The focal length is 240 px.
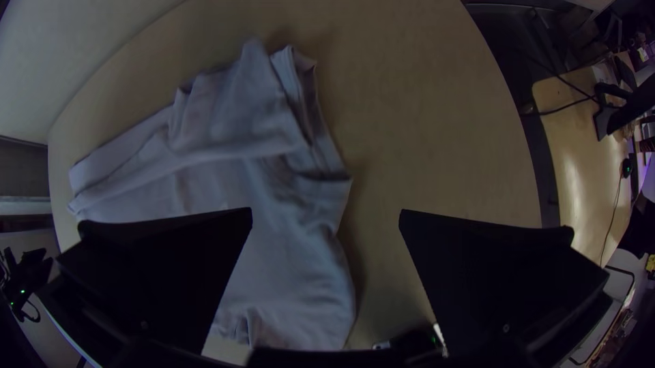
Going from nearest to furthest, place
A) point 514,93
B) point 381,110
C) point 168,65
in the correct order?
point 381,110, point 168,65, point 514,93

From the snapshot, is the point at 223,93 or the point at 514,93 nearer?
the point at 223,93

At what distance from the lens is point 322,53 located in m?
0.291

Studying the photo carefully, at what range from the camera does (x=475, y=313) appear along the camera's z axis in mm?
49

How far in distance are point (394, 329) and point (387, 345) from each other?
31 mm

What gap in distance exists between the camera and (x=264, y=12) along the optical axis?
0.999 ft

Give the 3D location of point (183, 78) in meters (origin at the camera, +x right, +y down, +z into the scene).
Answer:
(-0.224, -0.122, 0.304)

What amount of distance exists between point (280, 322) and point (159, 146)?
306mm

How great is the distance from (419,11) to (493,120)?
7.71 inches

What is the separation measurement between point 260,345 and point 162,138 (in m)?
0.336

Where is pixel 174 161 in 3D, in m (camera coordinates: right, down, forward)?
(-0.212, 0.008, 0.279)

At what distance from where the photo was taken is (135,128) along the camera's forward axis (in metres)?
0.295

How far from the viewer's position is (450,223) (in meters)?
0.070

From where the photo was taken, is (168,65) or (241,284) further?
(168,65)

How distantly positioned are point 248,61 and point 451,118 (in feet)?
0.876

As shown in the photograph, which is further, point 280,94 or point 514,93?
point 514,93

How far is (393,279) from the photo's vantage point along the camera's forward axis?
10.16 inches

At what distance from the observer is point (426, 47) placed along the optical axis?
0.282 metres

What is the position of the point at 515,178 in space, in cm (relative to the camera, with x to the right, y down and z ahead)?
(27.2, 3.3, 25.6)

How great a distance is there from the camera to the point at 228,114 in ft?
0.891

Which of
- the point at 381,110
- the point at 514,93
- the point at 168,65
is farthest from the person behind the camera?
the point at 514,93

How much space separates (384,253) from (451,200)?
107 mm

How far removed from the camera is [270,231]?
0.271 meters
